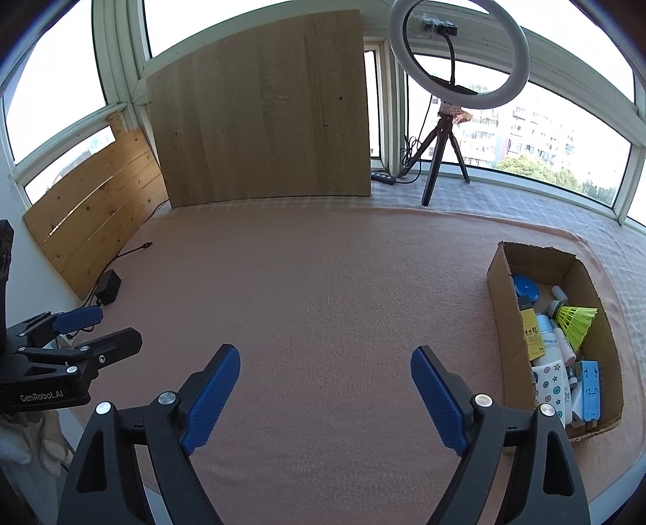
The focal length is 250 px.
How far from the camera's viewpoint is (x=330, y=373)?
0.829ft

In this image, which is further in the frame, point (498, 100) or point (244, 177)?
point (244, 177)

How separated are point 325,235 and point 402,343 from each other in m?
0.223

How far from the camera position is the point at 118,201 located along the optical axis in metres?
0.475

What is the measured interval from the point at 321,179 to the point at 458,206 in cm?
28.5

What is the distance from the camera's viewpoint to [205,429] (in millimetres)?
69

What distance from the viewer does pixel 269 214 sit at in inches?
18.94

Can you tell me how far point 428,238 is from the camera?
1.231 feet

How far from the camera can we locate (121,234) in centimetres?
50.1

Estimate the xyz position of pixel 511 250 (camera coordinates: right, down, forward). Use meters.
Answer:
(0.254, -0.040, 0.266)

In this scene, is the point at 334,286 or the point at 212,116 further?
the point at 212,116

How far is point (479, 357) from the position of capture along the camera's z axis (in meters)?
0.235

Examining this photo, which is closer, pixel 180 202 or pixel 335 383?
pixel 335 383

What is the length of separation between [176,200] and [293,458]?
66.9 centimetres

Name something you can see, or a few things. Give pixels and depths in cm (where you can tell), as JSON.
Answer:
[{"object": "cardboard box", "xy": [498, 283], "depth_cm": 26.1}, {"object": "yellow packet", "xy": [532, 335], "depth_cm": 20.8}, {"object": "yellow shuttlecock", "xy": [577, 322]}, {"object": "blue round lid", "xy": [525, 287], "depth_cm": 26.0}]

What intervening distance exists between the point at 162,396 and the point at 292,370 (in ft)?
0.666

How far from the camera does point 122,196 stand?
0.486 m

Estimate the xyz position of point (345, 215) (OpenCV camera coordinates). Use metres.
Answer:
(0.039, -0.118, 0.443)
